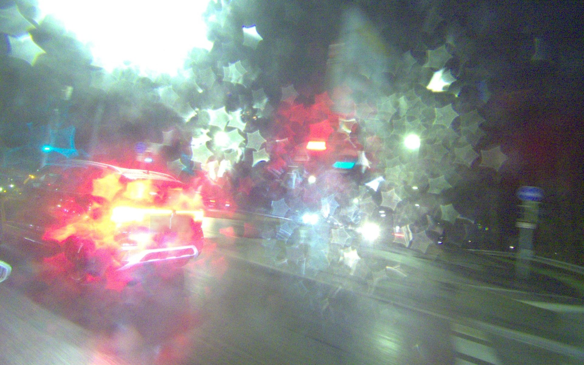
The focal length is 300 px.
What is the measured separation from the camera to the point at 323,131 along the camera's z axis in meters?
6.88

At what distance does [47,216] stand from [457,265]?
49.7ft

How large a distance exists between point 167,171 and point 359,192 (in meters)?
4.74

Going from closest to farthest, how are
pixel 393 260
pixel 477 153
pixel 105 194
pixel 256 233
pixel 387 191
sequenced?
pixel 105 194
pixel 387 191
pixel 393 260
pixel 256 233
pixel 477 153

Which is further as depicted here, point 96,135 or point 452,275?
point 96,135

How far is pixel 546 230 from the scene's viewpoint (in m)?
19.8

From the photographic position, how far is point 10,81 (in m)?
31.6

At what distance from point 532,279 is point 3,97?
46178 millimetres

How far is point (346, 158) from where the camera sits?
24.5ft

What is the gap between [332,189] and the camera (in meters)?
6.81

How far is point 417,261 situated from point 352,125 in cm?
801

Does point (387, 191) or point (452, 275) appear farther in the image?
point (452, 275)

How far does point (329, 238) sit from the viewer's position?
14918 mm

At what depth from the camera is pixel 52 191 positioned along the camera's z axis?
473 cm

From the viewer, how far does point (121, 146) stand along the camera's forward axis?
15526 mm

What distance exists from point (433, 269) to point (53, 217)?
10.7m

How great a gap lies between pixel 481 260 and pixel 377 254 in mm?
9385

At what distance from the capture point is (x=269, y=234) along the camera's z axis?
13090 mm

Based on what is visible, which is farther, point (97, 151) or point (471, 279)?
point (97, 151)

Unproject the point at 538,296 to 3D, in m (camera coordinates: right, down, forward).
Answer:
(6.93, 2.88, 8.47)

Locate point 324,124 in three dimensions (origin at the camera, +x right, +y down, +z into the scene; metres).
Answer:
(0.70, -1.46, 6.89)

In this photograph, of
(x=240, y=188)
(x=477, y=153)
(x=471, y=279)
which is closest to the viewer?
(x=471, y=279)

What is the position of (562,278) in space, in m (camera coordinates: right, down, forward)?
(12.19, 3.81, 13.57)
